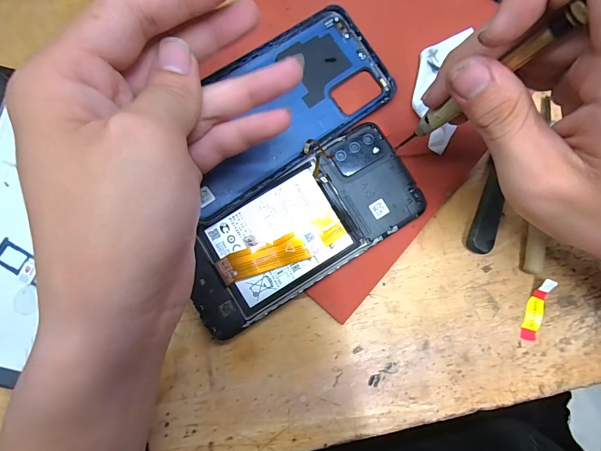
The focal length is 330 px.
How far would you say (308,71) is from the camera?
22.1 cm

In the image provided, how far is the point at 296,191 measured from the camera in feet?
0.685

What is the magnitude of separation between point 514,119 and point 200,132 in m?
0.137

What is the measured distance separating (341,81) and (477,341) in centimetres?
19.6

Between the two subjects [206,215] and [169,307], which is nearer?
[169,307]

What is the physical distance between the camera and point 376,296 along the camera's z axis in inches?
8.59

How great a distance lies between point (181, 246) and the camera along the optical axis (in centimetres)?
12.0

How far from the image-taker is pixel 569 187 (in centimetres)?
13.1

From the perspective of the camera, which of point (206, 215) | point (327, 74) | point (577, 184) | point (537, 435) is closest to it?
point (577, 184)

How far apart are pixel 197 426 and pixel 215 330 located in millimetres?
62

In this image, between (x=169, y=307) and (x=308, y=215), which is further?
(x=308, y=215)

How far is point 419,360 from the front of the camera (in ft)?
0.705

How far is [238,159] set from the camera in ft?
0.685

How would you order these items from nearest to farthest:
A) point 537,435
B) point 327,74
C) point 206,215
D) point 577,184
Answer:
point 577,184 < point 206,215 < point 327,74 < point 537,435

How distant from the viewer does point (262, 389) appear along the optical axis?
0.208 m

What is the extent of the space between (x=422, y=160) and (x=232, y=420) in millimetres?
208

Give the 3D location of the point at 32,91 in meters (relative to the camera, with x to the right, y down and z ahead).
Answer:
(-0.084, -0.042, 0.104)

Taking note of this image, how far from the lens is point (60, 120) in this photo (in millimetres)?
105

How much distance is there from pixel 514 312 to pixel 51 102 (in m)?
0.271

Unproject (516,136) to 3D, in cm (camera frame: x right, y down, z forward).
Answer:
(9.0, -3.7, 13.8)

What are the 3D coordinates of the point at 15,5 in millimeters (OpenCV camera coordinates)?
(-196, -151, 226)

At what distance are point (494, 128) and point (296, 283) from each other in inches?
5.14
